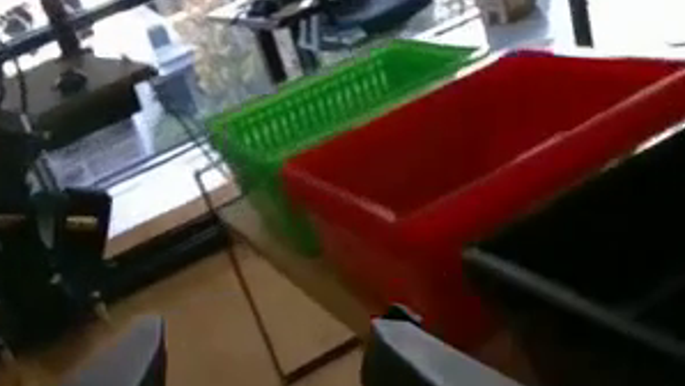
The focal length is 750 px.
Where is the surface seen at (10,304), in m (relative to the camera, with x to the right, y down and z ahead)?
(-0.343, 0.115, 0.721)

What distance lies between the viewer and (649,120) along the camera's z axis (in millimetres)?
333

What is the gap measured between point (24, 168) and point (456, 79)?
0.366m

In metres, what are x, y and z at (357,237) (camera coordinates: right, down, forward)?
(0.005, 0.019, 0.328)

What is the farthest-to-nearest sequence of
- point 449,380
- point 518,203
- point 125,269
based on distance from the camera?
point 125,269 → point 518,203 → point 449,380

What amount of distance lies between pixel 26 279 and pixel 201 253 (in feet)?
0.649

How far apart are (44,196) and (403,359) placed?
55.3 centimetres

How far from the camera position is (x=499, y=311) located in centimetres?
25.6

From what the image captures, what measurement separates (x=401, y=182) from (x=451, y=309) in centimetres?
11.4

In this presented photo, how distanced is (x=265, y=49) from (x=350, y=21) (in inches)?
14.09

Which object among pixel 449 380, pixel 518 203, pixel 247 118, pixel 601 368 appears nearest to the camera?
pixel 449 380

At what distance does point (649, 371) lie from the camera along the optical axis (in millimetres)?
209

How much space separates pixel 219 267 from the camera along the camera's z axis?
2.603 feet

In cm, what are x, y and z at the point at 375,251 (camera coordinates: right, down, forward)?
(1.2, 2.4, 31.7)

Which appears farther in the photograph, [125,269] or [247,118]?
[125,269]

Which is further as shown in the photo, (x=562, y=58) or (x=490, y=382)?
(x=562, y=58)

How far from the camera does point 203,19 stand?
3447 mm

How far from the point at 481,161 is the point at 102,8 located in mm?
3136

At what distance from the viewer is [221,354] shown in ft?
2.088

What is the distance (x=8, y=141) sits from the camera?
1.886 feet

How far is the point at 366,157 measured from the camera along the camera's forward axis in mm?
392

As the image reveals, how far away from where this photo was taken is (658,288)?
29.8cm
